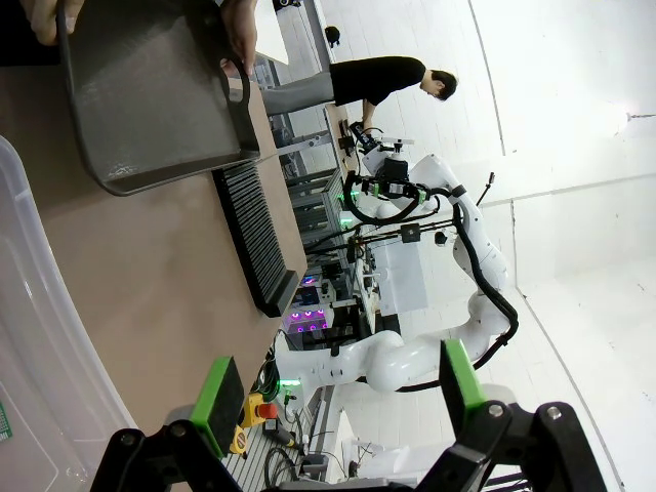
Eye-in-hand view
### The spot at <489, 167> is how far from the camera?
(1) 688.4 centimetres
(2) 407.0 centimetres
(2) 407.0 centimetres

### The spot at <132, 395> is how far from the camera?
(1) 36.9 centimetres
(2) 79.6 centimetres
(1) 36.9 centimetres

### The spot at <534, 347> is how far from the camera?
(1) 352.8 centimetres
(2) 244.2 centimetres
(1) 352.8 centimetres

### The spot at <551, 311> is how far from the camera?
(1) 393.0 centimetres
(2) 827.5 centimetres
(1) 393.0 centimetres

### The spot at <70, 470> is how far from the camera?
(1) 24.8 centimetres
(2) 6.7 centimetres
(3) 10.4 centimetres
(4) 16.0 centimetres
(1) 24.8 centimetres

